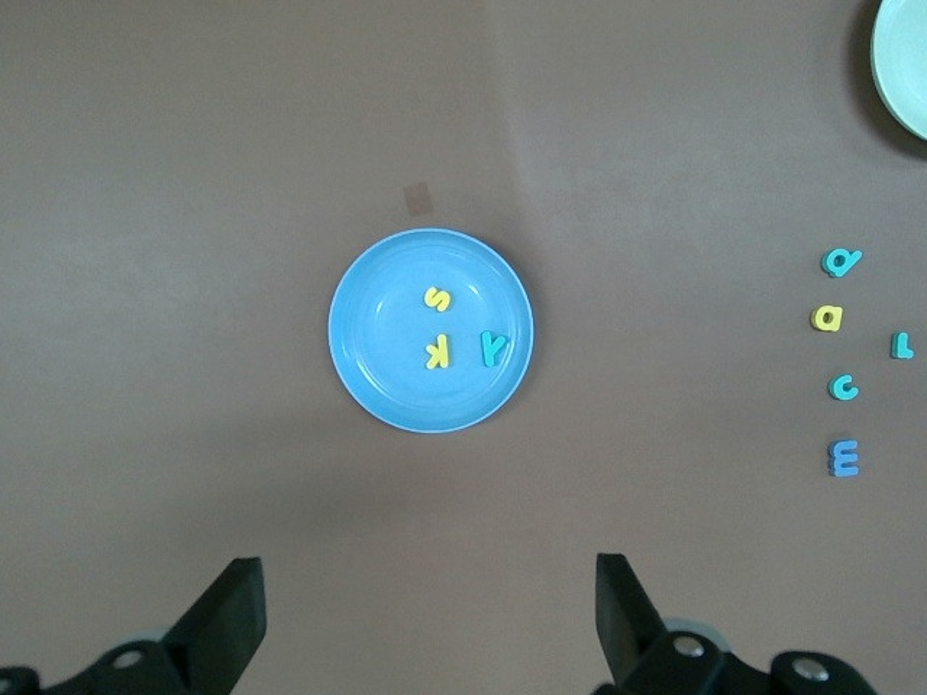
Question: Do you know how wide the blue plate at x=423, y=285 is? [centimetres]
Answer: I'd say 19.6 centimetres.

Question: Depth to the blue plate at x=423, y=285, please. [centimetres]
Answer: 55.4 centimetres from the camera.

